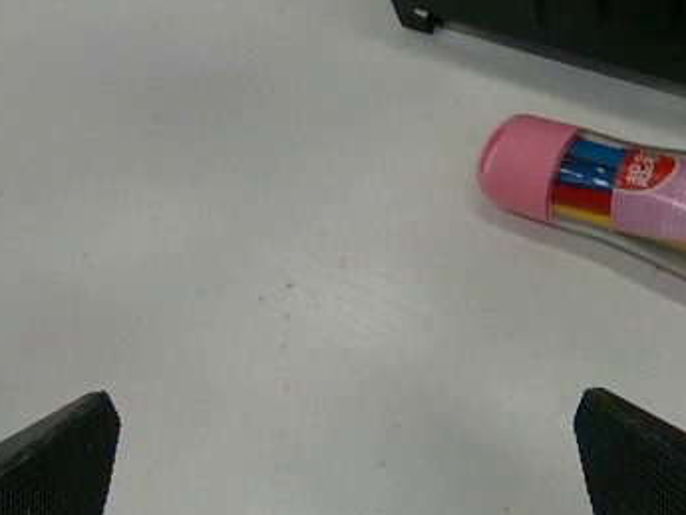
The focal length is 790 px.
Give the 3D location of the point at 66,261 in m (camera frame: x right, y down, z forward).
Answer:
(-0.158, 0.002, 0.449)

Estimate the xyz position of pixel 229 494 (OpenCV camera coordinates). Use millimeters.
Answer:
(-51, 107, 350)

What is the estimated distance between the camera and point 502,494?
1.010 feet

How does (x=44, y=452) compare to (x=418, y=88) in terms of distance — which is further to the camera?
(x=418, y=88)

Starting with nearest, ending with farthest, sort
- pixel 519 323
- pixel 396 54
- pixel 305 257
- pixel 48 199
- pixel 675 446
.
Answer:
pixel 675 446, pixel 519 323, pixel 305 257, pixel 396 54, pixel 48 199

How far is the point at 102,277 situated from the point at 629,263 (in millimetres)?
275

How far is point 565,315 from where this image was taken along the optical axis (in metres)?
0.332

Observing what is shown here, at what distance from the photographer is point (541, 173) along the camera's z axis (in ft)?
1.062

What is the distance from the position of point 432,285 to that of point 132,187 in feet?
0.647

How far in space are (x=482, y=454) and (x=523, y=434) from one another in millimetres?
19

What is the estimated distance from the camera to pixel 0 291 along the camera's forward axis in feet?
1.504

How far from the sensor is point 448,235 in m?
0.368

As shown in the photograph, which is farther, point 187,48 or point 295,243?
point 187,48

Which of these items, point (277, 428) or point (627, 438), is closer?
point (627, 438)

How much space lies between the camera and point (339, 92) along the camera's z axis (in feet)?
1.417

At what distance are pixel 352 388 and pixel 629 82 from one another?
7.61 inches

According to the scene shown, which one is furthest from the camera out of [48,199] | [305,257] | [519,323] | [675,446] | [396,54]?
[48,199]

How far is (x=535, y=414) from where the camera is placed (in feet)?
1.039

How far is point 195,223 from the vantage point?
42.7 centimetres

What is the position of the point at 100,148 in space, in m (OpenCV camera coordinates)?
(-0.148, -0.066, 0.481)

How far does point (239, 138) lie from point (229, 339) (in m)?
0.121

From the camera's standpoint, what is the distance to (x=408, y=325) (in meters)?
0.355

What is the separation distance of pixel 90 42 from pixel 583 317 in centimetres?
37.7
